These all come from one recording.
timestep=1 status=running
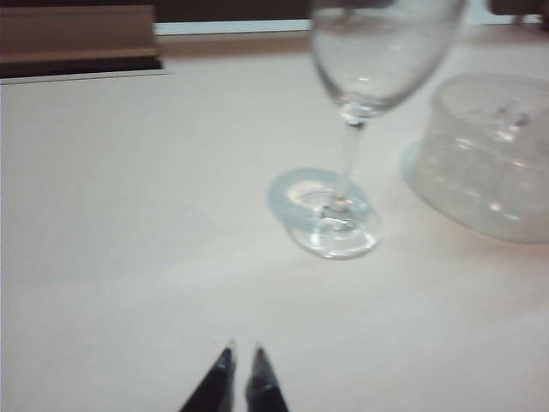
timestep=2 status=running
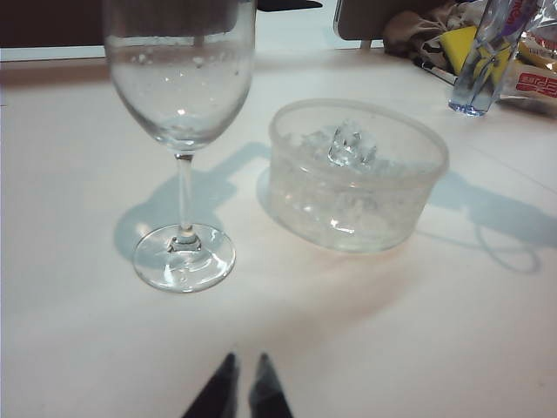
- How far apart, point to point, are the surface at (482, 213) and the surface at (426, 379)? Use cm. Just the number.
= 21.9
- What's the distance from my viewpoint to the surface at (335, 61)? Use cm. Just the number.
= 77.6
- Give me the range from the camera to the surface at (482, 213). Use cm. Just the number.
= 39.9
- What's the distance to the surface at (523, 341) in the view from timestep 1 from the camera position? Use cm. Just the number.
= 22.8
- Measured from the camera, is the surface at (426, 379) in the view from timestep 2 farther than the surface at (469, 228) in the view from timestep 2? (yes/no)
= no
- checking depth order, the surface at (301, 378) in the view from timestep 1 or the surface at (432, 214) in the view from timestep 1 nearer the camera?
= surface at (301, 378) in the view from timestep 1
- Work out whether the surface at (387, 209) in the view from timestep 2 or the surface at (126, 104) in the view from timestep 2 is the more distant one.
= surface at (387, 209) in the view from timestep 2
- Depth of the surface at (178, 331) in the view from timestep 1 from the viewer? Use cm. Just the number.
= 21.9
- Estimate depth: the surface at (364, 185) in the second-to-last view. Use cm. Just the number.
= 33.6
